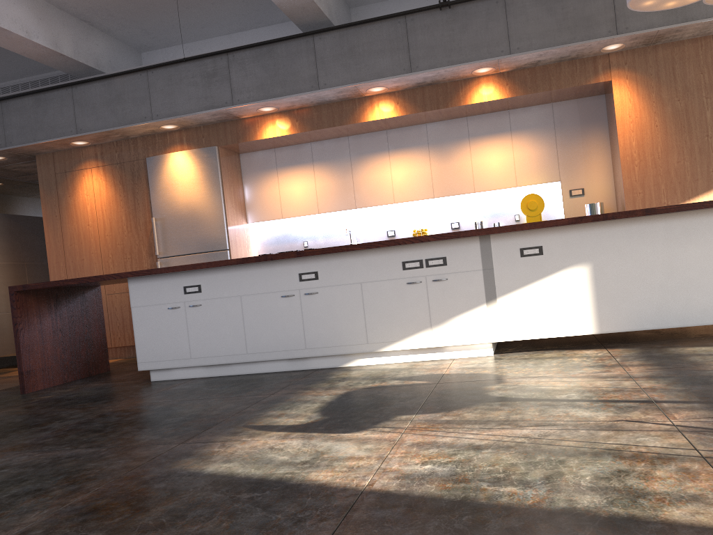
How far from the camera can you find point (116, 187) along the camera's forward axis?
7693 mm

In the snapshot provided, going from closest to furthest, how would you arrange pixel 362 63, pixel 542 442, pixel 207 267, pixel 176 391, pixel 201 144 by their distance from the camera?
1. pixel 542 442
2. pixel 176 391
3. pixel 207 267
4. pixel 362 63
5. pixel 201 144

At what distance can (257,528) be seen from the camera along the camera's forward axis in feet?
6.01

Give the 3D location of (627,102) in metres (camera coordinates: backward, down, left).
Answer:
(-6.33, -1.83, -2.50)

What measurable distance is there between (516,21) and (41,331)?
541 cm

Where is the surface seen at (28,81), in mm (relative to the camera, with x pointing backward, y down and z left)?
(-8575, -2768, 4934)

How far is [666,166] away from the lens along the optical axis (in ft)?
20.5

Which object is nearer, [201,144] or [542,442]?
[542,442]

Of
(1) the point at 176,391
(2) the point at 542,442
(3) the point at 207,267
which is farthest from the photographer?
(3) the point at 207,267

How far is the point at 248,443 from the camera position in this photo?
2847 mm

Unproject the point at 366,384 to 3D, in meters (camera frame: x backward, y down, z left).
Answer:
(-4.06, 0.68, 0.11)

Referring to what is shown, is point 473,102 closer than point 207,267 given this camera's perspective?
No

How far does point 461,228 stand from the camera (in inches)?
297

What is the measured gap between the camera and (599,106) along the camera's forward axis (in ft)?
22.7

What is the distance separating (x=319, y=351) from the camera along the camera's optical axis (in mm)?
4950

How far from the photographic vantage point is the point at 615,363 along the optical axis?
12.6ft

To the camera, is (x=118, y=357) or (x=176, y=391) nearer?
(x=176, y=391)

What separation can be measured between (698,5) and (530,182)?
234cm

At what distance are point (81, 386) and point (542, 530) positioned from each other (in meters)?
4.98

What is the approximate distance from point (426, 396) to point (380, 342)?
1.41 m

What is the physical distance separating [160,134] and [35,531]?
20.7ft

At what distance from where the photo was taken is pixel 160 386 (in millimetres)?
4967

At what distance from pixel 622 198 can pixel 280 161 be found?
4077 millimetres
